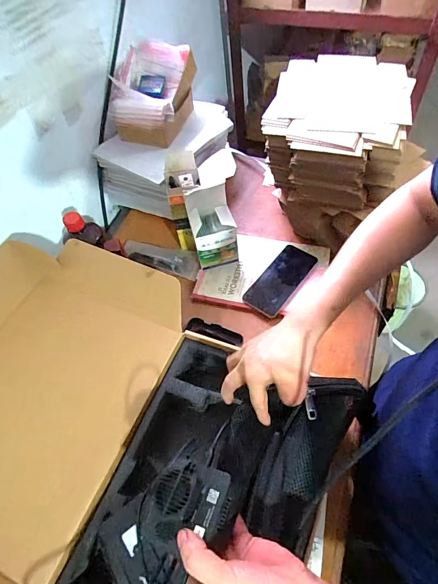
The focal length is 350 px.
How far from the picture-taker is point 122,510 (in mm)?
428

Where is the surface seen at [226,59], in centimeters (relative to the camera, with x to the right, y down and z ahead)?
(2.9, -80.7, 124.0)

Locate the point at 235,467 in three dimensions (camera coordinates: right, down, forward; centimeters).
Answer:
(2.0, 21.4, 42.0)

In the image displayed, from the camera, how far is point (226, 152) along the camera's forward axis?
0.653 metres

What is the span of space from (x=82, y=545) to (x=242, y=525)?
21.4 cm

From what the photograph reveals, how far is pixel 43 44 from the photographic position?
0.598 m

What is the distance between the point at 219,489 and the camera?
1.076ft

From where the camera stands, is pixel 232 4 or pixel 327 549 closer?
pixel 327 549

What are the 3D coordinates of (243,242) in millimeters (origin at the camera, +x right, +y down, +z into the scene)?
(58, -110, 786)

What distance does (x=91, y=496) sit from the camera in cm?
46.7

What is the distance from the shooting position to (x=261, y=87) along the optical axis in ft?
4.573

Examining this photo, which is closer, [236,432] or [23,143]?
[236,432]

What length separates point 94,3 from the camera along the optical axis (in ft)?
2.208

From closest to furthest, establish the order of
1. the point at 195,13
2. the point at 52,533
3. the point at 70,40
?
1. the point at 52,533
2. the point at 70,40
3. the point at 195,13

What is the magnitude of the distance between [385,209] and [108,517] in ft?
1.620

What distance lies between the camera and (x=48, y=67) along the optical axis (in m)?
0.620

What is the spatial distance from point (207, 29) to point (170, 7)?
189 millimetres

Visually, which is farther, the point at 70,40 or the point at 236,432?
the point at 70,40

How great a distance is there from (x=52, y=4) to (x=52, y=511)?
752 millimetres

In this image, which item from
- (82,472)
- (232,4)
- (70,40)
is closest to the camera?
(82,472)

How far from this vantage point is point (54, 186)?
0.708 m

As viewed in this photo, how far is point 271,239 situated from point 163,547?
0.580m

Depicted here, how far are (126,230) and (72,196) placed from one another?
12.5 centimetres
